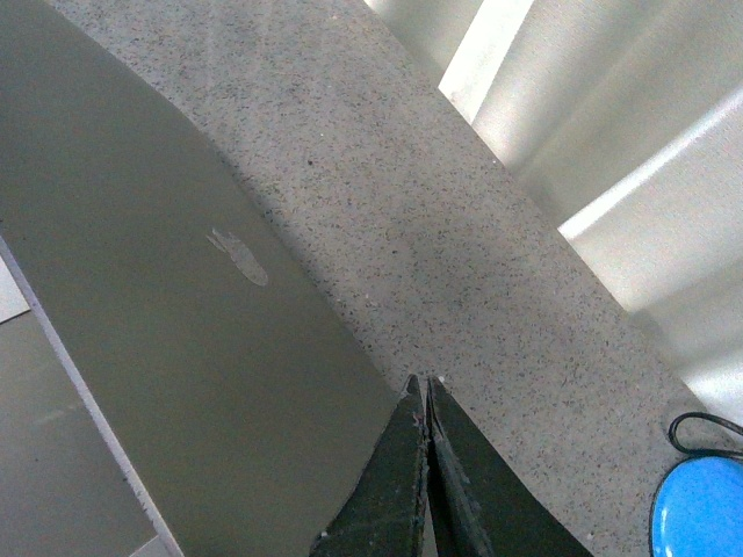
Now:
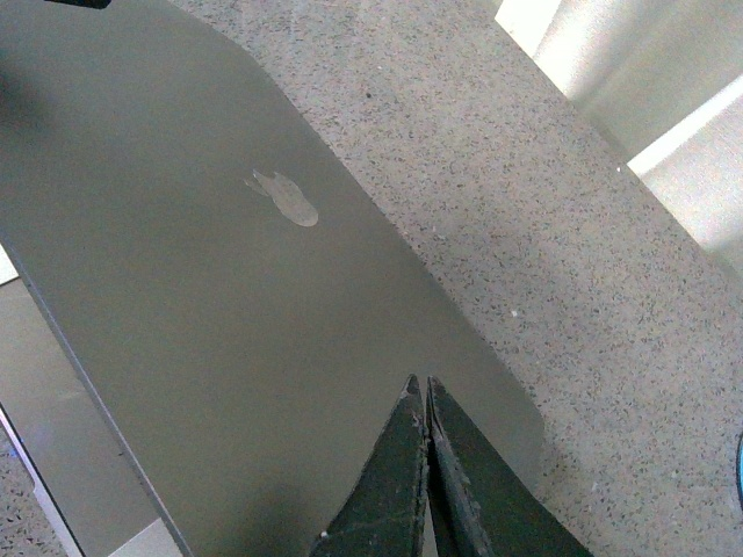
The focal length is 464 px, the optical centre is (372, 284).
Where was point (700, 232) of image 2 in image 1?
[623, 295]
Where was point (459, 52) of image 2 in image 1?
[401, 120]
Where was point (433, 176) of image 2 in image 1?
[369, 243]
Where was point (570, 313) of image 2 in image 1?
[496, 378]
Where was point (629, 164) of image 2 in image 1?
[560, 229]
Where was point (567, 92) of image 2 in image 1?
[503, 159]
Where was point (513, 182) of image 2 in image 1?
[447, 248]
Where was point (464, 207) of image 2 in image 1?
[398, 273]
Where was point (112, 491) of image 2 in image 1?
out of view
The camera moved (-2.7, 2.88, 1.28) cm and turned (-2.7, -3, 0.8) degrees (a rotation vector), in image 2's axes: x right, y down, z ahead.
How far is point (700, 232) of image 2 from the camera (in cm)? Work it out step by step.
Same point in image 1: (623, 295)
Lens distortion: small
Corrected for the turn = (623, 295) rotated by (2.7, 3, -0.8) degrees = (655, 269)
Disparity in x = 655 − 700 = -45 px
Pixels from centre = 655 − 372 = 283 px
Depth = (focal length × move right − pixels from centre × move ahead) ÷ disparity = (464 × (-2.7) − 283 × 1.28) ÷ (-45) = (-1252.8 − 362.24) ÷ (-45) = -1615.04 ÷ (-45) = 35.9 cm
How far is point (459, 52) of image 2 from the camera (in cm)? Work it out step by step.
Same point in image 1: (401, 120)
Lens distortion: small
Corrected for the turn = (401, 120) rotated by (2.7, 3, -0.8) degrees = (424, 94)
Disparity in y = 94 − 52 = 42 px
Pixels from centre = 94 − 284 = -190 px
Depth = (focal length × move down − pixels from centre × move ahead) ÷ disparity = (464 × 2.88 − (-190) × 1.28) ÷ 42 = (1336.32 − (-243.2)) ÷ 42 = 1579.52 ÷ 42 = 37.6 cm
